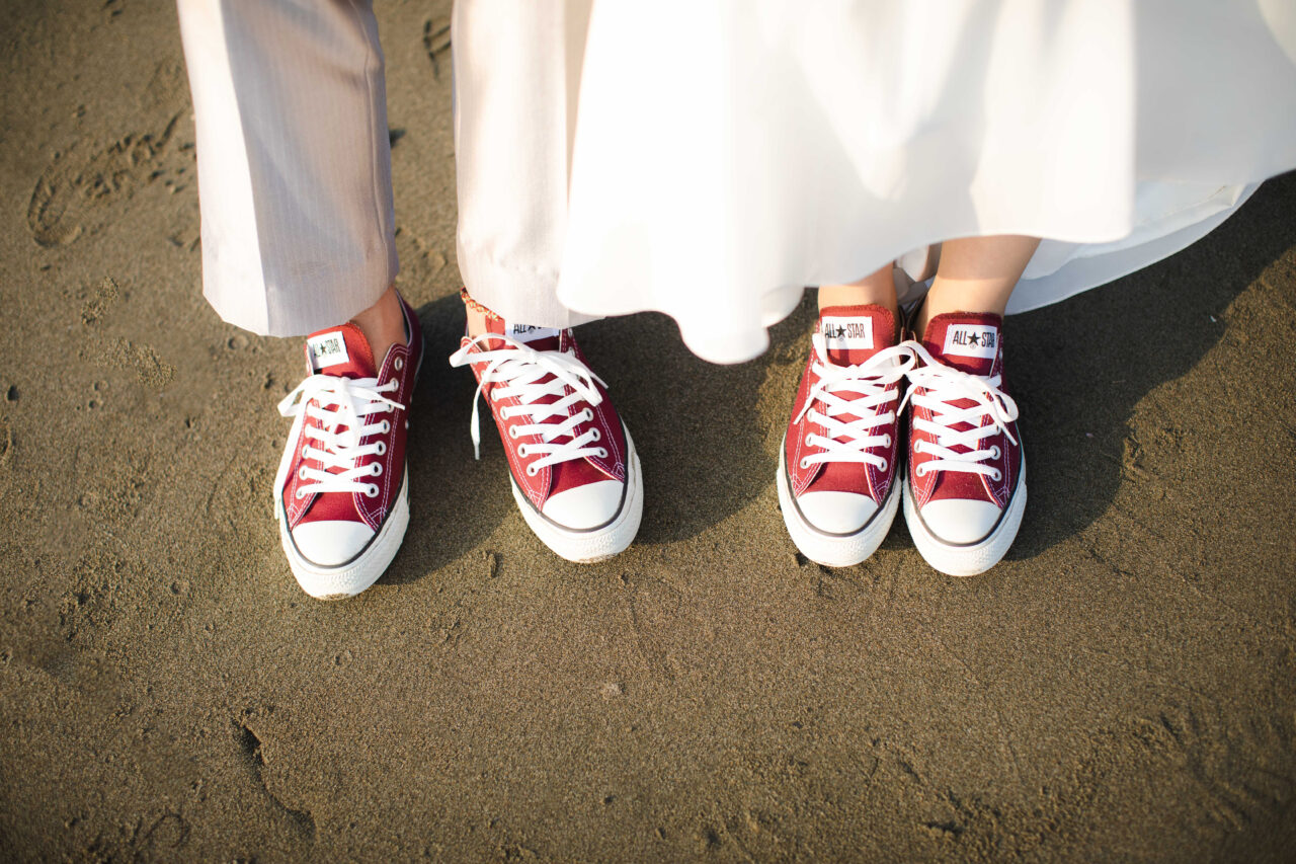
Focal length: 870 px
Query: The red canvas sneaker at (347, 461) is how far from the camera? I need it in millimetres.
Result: 778 mm.
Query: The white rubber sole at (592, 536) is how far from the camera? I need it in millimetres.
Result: 751 mm.
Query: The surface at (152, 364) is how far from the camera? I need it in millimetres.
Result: 937 mm.
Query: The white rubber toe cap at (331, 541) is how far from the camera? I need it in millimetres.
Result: 758 mm.
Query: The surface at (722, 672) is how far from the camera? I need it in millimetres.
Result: 734 mm.
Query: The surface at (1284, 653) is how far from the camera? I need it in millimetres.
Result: 698 mm.
